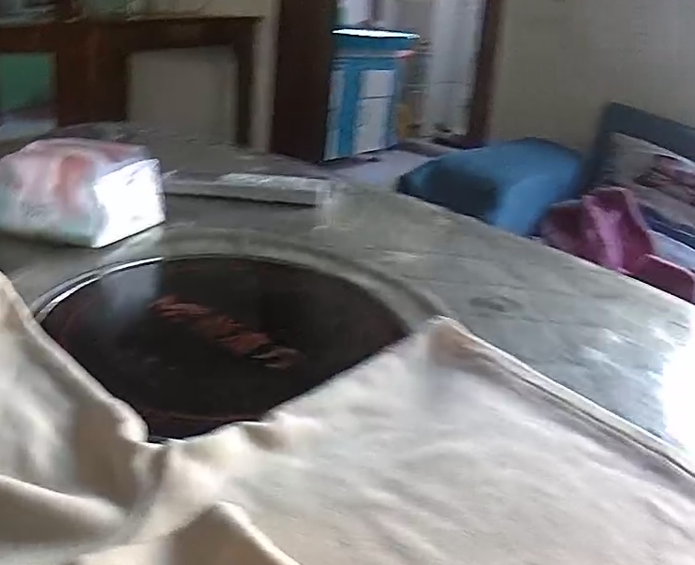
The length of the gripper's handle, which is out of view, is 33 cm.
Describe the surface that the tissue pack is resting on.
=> It rests on a grey, marbled-looking tabletop with a round dark panel set into it.
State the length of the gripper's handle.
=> 33 cm
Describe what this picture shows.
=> A cream cloth lies partly over a grey tabletop with a dark glossy circular panel and a soft pack on it, with blue furniture and a blue-and-white cabinet in the room behind.
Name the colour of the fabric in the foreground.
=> The fabric in the foreground is cream.
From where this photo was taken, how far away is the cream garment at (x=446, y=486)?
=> 28.8 centimetres
